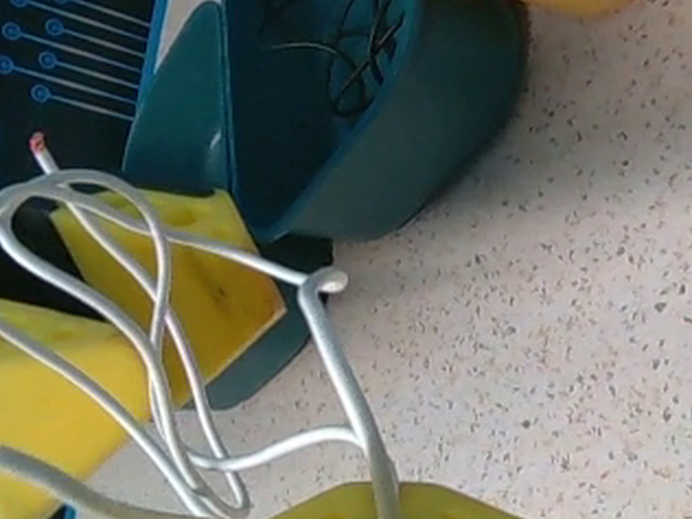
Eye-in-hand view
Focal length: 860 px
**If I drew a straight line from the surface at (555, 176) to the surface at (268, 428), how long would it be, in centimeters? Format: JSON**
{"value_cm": 23.9}

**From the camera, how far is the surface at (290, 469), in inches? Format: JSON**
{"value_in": 18.0}

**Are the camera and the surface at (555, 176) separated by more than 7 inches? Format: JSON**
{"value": true}

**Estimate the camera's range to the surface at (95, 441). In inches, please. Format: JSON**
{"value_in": 5.9}

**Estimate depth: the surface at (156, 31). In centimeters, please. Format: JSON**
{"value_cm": 93.5}

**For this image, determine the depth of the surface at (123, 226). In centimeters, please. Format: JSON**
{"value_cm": 18.6}

